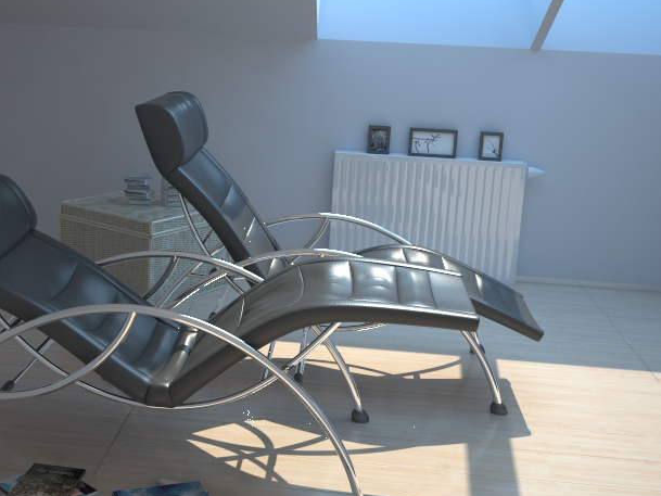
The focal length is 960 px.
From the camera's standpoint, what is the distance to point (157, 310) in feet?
10.5

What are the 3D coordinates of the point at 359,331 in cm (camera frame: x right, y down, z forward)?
(15, 45, 522)

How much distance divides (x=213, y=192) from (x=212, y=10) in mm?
1801

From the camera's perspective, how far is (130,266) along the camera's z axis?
5302mm

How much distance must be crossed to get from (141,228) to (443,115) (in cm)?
215

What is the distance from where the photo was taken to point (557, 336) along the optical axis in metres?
5.38

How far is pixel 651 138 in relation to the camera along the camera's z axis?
6.20 meters

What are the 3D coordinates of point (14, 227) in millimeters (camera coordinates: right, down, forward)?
(-1246, -79, 3712)

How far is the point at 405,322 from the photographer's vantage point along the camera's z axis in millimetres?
3258

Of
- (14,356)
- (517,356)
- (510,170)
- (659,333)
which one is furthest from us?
(510,170)

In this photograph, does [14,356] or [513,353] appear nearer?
[14,356]

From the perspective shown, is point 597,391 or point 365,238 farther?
point 365,238

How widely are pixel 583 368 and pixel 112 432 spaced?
2394 mm

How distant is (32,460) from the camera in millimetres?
3507

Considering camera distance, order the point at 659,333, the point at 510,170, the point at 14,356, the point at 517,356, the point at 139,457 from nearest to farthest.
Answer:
the point at 139,457 → the point at 14,356 → the point at 517,356 → the point at 659,333 → the point at 510,170

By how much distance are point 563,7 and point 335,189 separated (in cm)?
184

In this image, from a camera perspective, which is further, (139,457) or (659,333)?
(659,333)

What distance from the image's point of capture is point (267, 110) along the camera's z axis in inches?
245

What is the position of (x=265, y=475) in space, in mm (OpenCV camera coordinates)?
(-240, 830, 3552)

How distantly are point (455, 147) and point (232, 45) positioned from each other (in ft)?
5.14

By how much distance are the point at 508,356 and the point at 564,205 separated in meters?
1.65

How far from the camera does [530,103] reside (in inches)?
243

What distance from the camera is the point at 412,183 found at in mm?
6184
